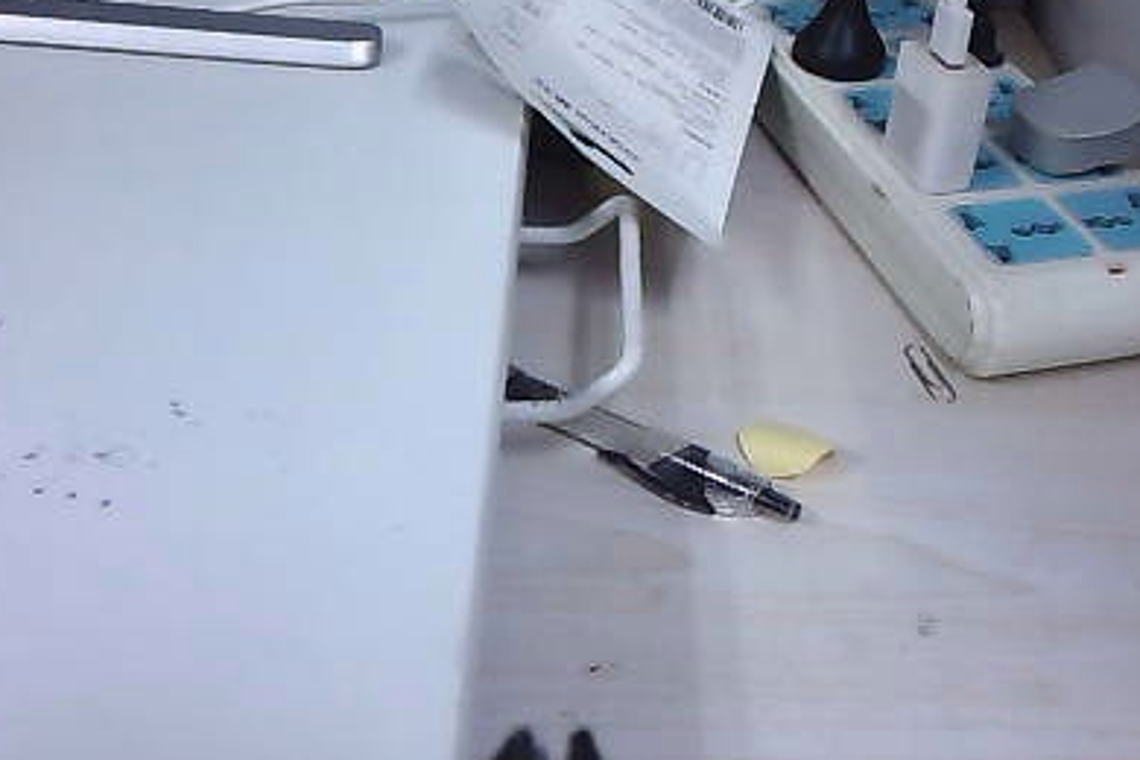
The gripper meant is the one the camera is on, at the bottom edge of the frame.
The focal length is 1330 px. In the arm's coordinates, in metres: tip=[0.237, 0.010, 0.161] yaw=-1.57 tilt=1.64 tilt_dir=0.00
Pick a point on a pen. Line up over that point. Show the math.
Pen: at (705, 477)
Going straight down, the gripper lands: below the image
Offset right in the image: about 0.024 m
Offset up in the image: about 0.221 m
Image right, in the arm's axes = (cos(yaw), sin(yaw)) = (cos(-1.57), sin(-1.57)) = (0.001, -1.000)
Image up, in the arm's axes = (-sin(yaw), cos(yaw)) = (1.000, 0.001)
Move = offset right * image right + offset up * image up = 0.024 * (0.001, -1.000) + 0.221 * (1.000, 0.001) = (0.221, -0.024) m
Target = tip + move = (0.237, 0.010) + (0.221, -0.024) = (0.458, -0.014) m
Distance to move = sqrt(0.221^2 + (-0.024)^2) = 0.222 m
Lined up to begin with (within 0.02 m)? 0.222 >= 0.02, so no
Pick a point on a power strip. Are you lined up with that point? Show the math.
Power strip: at (1012, 197)
Going straight down, the gripper lands: below the image
Offset right in the image: about 0.120 m
Offset up in the image: about 0.324 m
Image right, in the arm's axes = (cos(yaw), sin(yaw)) = (cos(-1.57), sin(-1.57)) = (0.001, -1.000)
Image up, in the arm's axes = (-sin(yaw), cos(yaw)) = (1.000, 0.001)
Move = offset right * image right + offset up * image up = 0.120 * (0.001, -1.000) + 0.324 * (1.000, 0.001) = (0.324, -0.120) m
Target = tip + move = (0.237, 0.010) + (0.324, -0.120) = (0.561, -0.110) m
Distance to move = sqrt(0.324^2 + (-0.120)^2) = 0.346 m
Lined up (within 0.02 m)? 0.346 >= 0.02, so no
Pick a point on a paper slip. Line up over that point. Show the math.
Paper slip: at (621, 65)
Going straight down, the gripper lands: below the image
Offset right in the image: about -0.010 m
Offset up in the image: about 0.348 m
Image right, in the arm's axes = (cos(yaw), sin(yaw)) = (cos(-1.57), sin(-1.57)) = (0.001, -1.000)
Image up, in the arm's axes = (-sin(yaw), cos(yaw)) = (1.000, 0.001)
Move = offset right * image right + offset up * image up = -0.010 * (0.001, -1.000) + 0.348 * (1.000, 0.001) = (0.348, 0.010) m
Target = tip + move = (0.237, 0.010) + (0.348, 0.010) = (0.585, 0.020) m
Distance to move = sqrt(0.348^2 + 0.010^2) = 0.348 m
Lined up to begin with (within 0.02 m)? 0.348 >= 0.02, so no
